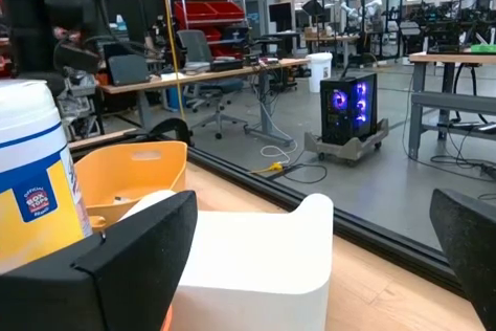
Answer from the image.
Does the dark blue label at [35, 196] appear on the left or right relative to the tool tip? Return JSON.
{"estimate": "left"}
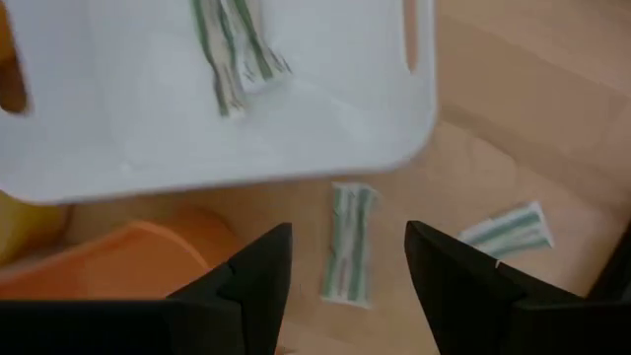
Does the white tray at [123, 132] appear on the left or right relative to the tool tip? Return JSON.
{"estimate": "left"}
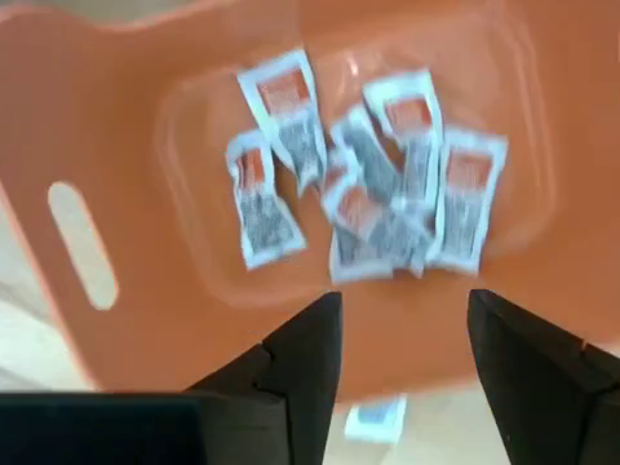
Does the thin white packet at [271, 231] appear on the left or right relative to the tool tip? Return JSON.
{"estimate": "left"}
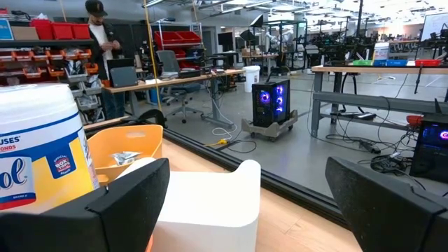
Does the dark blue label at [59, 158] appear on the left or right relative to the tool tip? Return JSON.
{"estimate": "left"}
